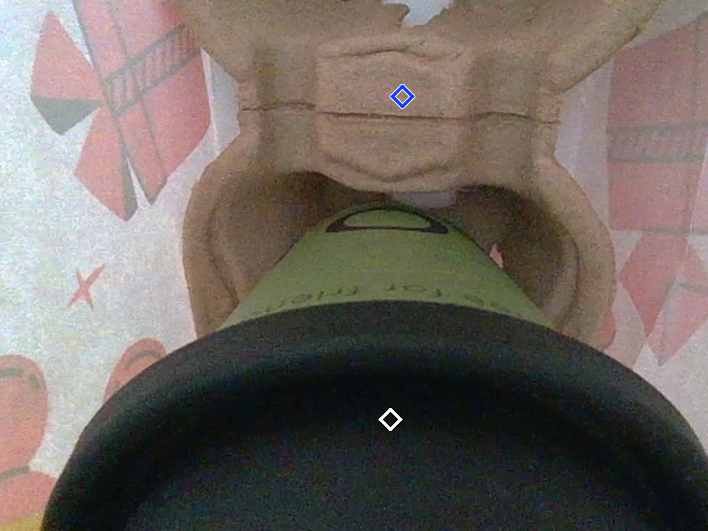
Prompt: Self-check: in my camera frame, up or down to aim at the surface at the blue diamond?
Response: Go up to aim at the surface at the blue diamond.

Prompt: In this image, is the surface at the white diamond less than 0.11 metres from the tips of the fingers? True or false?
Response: True

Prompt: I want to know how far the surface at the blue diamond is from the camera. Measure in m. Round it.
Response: Roughly 0.11 metres from the viewpoint.

